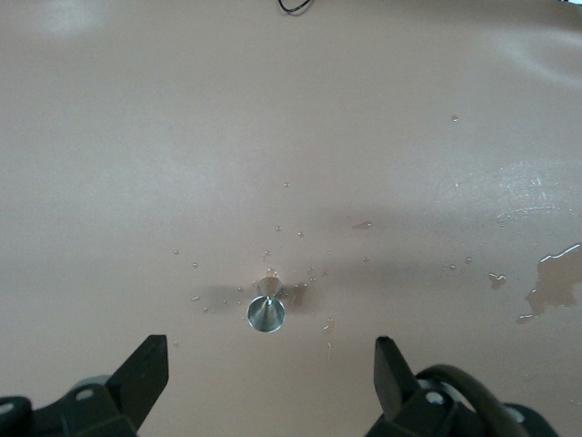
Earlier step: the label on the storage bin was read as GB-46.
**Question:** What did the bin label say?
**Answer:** GB-46

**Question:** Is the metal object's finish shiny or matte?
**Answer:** Shiny

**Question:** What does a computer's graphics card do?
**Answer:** It processes and produces the images shown on a display.

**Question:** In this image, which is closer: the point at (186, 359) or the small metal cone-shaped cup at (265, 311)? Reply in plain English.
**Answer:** The small metal cone-shaped cup at (265, 311) is closer to the camera.

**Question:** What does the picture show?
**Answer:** A small shiny metal object sits on a pale surface dotted with liquid drops, with two black gripper fingers at the bottom edge.

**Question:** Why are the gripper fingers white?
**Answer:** They aren't; they're black.

